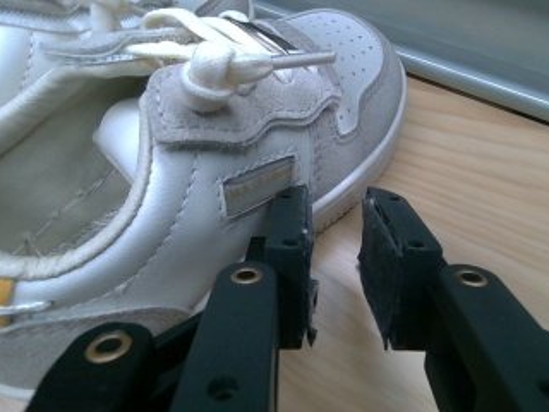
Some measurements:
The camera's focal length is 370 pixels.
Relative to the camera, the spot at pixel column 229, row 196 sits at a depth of nine centimetres.
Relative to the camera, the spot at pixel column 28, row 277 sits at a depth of eight centimetres.
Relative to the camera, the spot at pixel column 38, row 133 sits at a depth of twelve centimetres.
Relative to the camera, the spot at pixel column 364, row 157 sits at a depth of twelve centimetres.
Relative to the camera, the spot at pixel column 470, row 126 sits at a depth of fifteen centimetres.
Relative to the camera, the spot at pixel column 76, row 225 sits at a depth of twelve centimetres.
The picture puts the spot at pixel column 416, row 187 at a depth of fourteen centimetres.
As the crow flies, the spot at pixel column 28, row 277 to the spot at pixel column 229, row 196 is four centimetres.
